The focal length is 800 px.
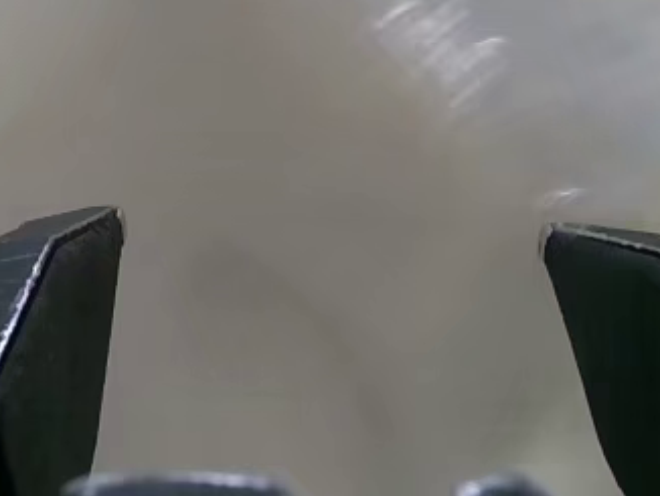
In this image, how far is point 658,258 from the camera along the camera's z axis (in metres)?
0.080

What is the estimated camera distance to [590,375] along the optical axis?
96 mm

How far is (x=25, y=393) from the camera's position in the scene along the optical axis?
0.064 metres

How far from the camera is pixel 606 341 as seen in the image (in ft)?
0.298

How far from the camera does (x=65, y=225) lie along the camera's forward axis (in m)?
0.083

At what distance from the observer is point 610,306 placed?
0.090 m

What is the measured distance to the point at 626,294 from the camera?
0.085m
